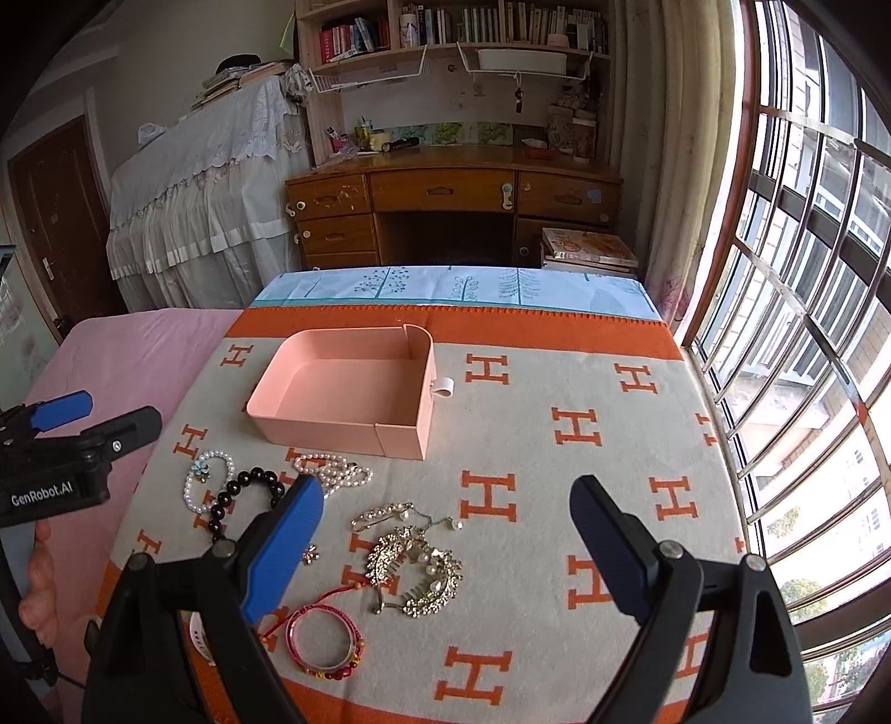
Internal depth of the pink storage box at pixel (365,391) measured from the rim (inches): 2
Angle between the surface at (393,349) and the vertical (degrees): 4
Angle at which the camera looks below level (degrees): 44
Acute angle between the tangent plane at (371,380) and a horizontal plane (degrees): 1
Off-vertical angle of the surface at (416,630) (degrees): 90
